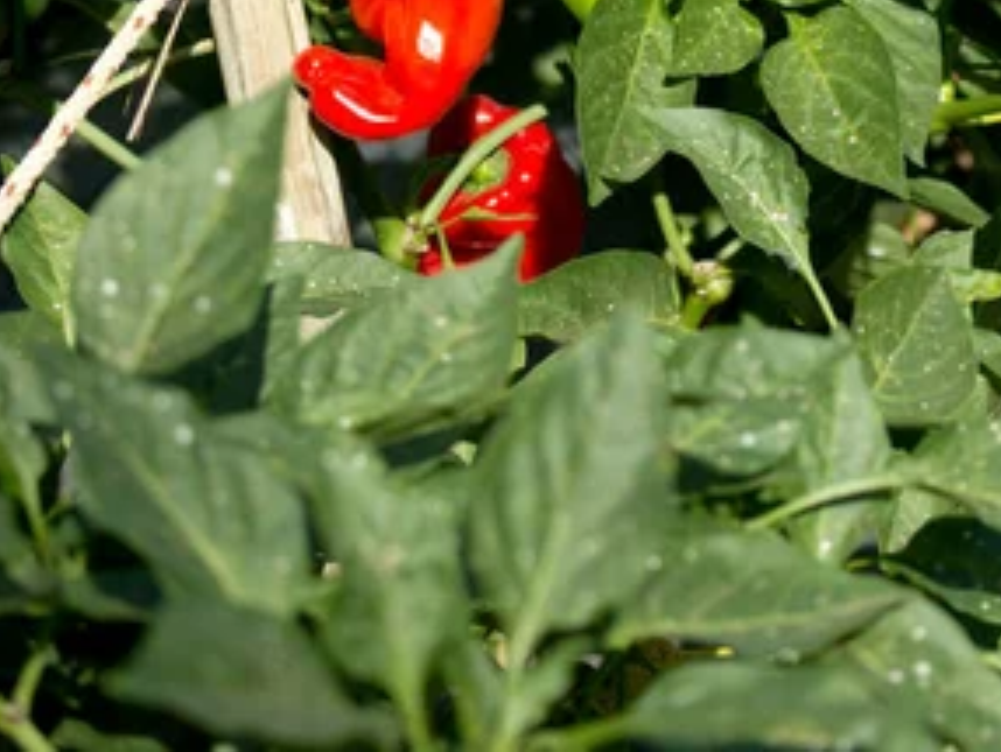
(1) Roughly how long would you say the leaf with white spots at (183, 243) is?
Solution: 7.9 cm
